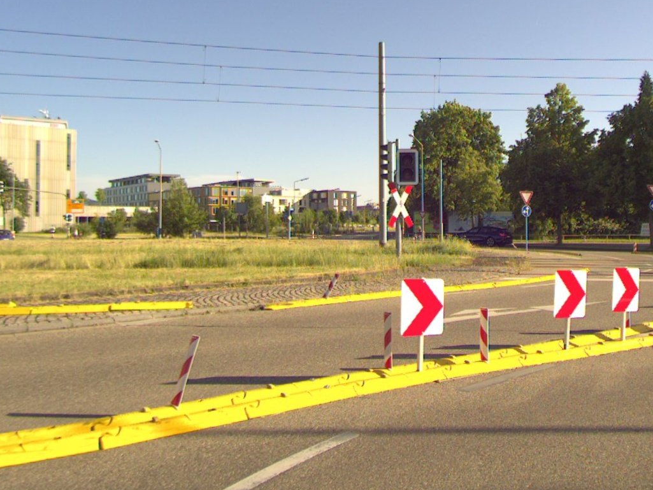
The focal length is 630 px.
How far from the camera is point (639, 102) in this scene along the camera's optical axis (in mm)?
43194

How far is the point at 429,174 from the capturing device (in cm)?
7208

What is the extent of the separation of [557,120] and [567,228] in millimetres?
21150

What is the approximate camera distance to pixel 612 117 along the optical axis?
147 ft

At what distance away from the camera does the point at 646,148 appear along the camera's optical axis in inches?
1647

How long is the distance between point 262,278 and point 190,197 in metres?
68.5

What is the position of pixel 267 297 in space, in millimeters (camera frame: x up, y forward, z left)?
(-813, 10525, 931)

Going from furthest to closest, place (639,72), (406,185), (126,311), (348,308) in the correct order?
(639,72) > (406,185) > (348,308) > (126,311)

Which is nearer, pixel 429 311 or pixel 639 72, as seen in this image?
pixel 429 311

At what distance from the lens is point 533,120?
5264cm

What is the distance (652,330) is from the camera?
7.42 m

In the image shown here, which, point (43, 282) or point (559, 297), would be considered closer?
point (559, 297)

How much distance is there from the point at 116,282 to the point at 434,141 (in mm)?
64768

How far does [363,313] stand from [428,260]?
809 cm

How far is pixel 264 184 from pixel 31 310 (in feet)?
118

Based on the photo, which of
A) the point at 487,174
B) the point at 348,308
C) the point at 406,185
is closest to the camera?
the point at 348,308

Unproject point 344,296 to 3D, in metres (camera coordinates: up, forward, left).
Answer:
(-0.86, 11.05, -0.35)

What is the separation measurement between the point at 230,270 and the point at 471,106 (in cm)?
6492

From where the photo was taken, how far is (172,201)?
257ft

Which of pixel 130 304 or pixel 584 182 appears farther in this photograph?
pixel 584 182

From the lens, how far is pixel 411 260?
16.6 meters

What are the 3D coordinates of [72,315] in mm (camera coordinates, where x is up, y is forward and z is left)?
(-907, 9131, 3450)

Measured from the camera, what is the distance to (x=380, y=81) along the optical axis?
1031 inches
